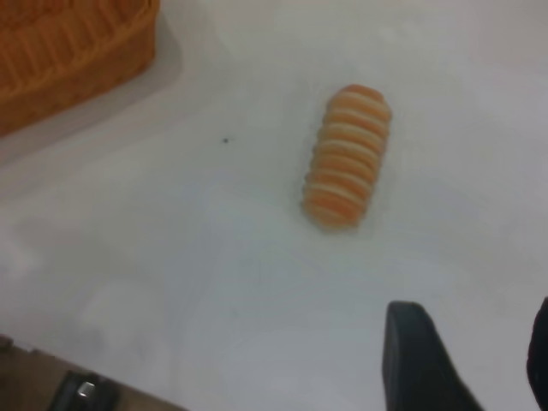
(1) would the bread be more than 10 cm across
Solution: nope
(2) How far back from the lens is the bread? A rough figure will do.
Solution: 46 cm
